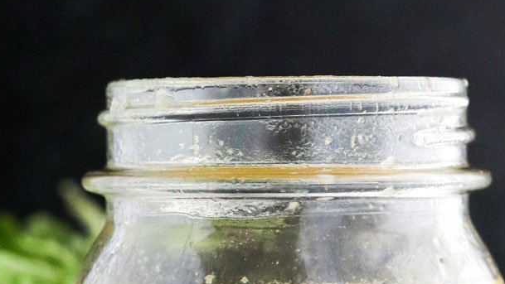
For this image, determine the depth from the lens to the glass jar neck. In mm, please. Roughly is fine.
418 millimetres
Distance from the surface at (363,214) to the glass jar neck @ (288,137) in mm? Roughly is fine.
21 millimetres
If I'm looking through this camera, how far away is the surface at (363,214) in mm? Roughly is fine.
424 millimetres
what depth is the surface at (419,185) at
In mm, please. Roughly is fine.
429 millimetres
